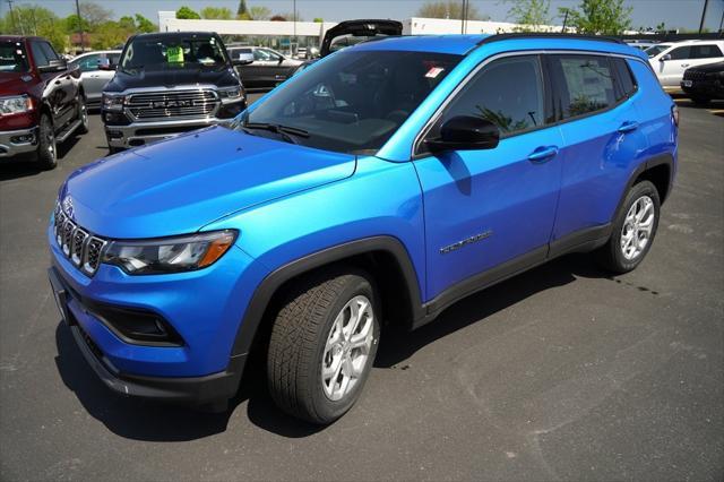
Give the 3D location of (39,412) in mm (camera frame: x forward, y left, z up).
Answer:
(2945, 1647, -874)

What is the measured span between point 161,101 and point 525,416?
6.51 m

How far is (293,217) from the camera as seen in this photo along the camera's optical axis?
2.42 metres

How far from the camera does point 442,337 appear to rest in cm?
368

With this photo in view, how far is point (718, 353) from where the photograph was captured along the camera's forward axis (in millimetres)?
3539

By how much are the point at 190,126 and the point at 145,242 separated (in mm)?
5889

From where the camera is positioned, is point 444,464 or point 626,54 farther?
point 626,54

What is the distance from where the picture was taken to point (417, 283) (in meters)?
2.93

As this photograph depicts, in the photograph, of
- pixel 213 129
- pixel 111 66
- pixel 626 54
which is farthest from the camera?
pixel 111 66

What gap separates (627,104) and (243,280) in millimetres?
3294

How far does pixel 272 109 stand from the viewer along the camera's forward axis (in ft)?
12.3

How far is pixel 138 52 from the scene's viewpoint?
8969mm

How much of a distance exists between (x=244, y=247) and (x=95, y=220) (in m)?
0.74

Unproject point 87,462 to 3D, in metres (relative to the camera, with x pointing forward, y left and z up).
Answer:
(2.59, 1.23, -0.99)

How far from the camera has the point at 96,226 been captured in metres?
2.48

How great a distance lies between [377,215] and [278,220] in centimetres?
50

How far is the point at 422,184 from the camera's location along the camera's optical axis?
284cm

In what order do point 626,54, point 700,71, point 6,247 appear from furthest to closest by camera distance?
1. point 700,71
2. point 6,247
3. point 626,54

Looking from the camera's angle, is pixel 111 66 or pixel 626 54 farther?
pixel 111 66

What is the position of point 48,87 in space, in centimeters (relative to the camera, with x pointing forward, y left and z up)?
(832, 452, 221)

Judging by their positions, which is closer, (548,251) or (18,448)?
(18,448)

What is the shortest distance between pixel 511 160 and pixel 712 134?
10.6 metres

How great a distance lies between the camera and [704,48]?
1903 cm
